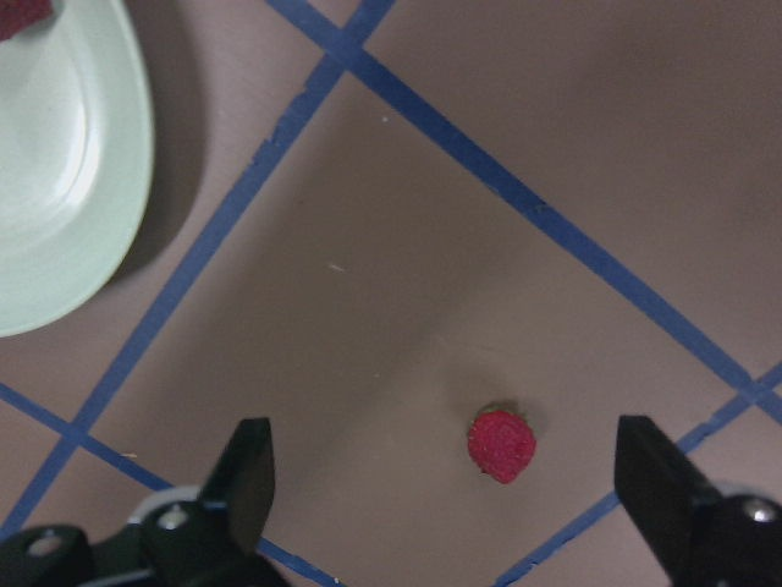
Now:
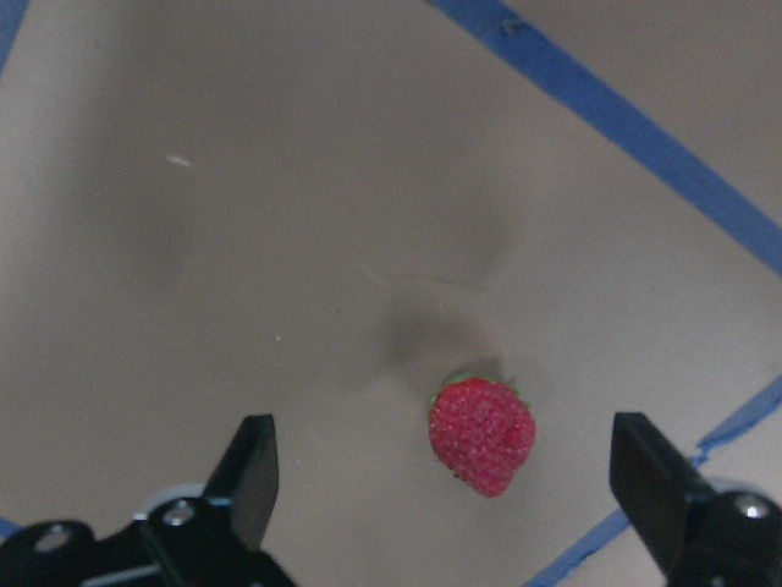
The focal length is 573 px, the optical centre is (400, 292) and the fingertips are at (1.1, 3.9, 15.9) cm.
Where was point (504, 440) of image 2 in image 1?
[515, 450]
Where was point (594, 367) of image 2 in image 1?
[578, 409]
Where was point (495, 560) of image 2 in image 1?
[504, 537]
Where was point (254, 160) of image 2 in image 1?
[379, 269]
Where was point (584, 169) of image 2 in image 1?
[579, 288]
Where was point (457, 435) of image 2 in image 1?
[486, 444]
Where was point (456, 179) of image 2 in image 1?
[499, 288]
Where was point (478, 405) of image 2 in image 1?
[501, 427]
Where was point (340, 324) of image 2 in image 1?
[417, 370]
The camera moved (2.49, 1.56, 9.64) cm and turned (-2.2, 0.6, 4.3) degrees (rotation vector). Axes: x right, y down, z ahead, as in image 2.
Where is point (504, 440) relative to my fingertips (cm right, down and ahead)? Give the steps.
In image 1: (515, 450)
Lens distortion: small, but the point shifts too little to triangulate reliably
Depth by eye ≈ 16.1 cm
Right of the camera = (x - centre x) · depth / focal length = (504 - 400) · 16.1 / 573 = 2.9 cm
Down from the camera = (y - centre y) · depth / focal length = (440 - 292) · 16.1 / 573 = 4.2 cm
From the fingertips = (right, down, depth) - fingertips = (2.9, 4.2, 16.1) - (1.1, 3.9, 15.9) = (1.8, 0.3, 0.2) cm
Between the fingers? yes
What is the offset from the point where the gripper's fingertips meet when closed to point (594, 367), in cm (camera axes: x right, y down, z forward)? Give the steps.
In image 1: (578, 409)
Lens distortion: small
Corrected for the turn = (578, 409) rotated by (2.2, -0.6, -4.3) degrees = (578, 373)
Disparity in x = 578 - 594 = -16 px
Pixels from centre = 578 - 400 = 178 px
Depth = (focal length · move right - pixels from centre · move ahead) / disparity = (573 · 2.49 - 178 · 9.64) / (-16) = (1426.77 - 1715.92) / (-16) = -289.15 / (-16) = 18.1 cm
Right of the camera = (x - centre x) · depth / focal length = (594 - 400) · 18.1 / 573 = 6.1 cm
Down from the camera = (y - centre y) · depth / focal length = (367 - 292) · 18.1 / 573 = 2.4 cm
From the fingertips = (right, down, depth) - fingertips = (6.1, 2.4, 18.1) - (1.1, 3.9, 15.9) = (5.0, -1.5, 2.2) cm
Between the fingers? no
